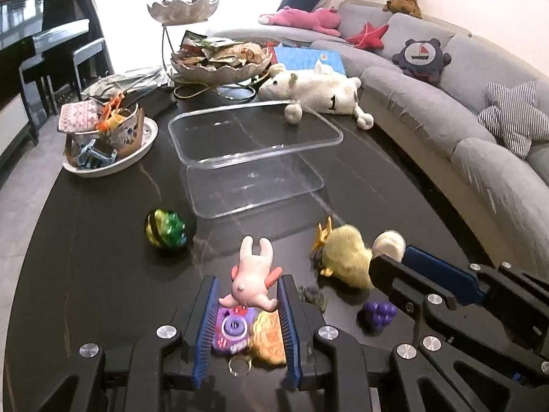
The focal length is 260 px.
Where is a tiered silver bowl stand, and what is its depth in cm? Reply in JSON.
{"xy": [221, 62], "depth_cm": 55.4}
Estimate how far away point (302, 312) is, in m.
0.090
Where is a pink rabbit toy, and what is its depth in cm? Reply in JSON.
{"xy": [253, 277], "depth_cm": 11.7}
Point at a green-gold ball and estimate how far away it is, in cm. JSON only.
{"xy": [167, 229], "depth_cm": 27.4}
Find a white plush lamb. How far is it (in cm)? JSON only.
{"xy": [326, 94], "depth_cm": 57.9}
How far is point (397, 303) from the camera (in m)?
0.100
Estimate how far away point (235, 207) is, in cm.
36.1
